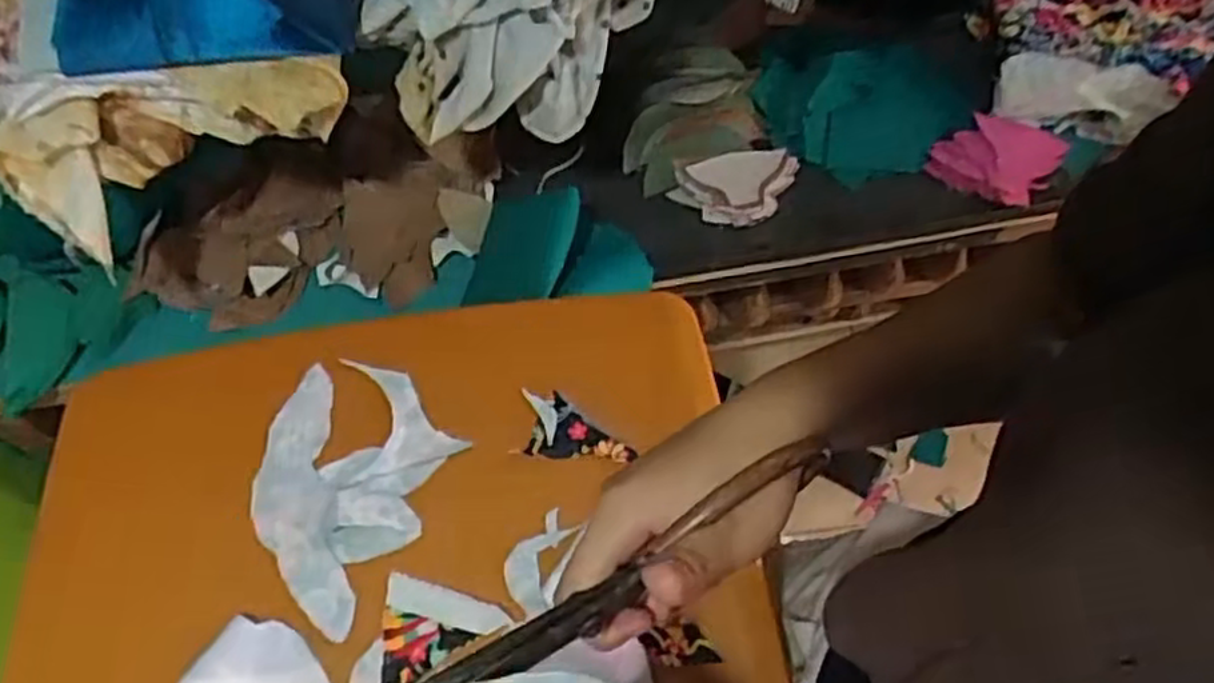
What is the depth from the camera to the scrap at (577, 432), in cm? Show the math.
Edges: (524, 447), (638, 455)
Real size parallel to the image plane ≈ 7.9 cm
Size in pixels = √((638 - 524)² + (455 - 447)²) = 114 px
Focal length ≈ 920 px
Distance from the camera = focal length · real size / size in pixels = 920 · 7.9 / 114 = 63.8 cm
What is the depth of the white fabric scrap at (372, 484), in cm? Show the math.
Edges: (413, 382), (278, 571)
Real size parallel to the image plane ≈ 15.8 cm
Size in pixels = √((413 - 278)² + (571 - 382)²) = 232 px
Distance from the camera = focal length · real size / size in pixels = 920 · 15.8 / 232 = 62.7 cm
